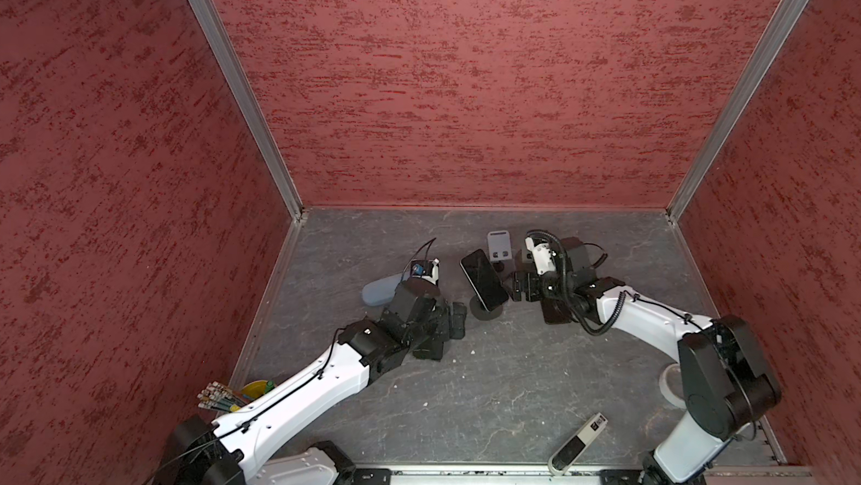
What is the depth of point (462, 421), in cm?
84.3
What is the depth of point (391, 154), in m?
1.11
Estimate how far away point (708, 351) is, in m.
0.48
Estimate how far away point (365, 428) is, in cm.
83.3
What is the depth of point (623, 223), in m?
1.21
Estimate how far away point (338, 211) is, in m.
1.23
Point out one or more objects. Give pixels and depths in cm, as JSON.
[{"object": "dark round stand", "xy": [479, 310], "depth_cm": 98.0}, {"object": "silver black remote device", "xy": [562, 462], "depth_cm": 74.1}]
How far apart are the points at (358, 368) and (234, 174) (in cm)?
67.9
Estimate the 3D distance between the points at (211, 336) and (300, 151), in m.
0.53
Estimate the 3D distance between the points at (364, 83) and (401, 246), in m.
0.44
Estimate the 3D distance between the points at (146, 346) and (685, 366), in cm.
85.6
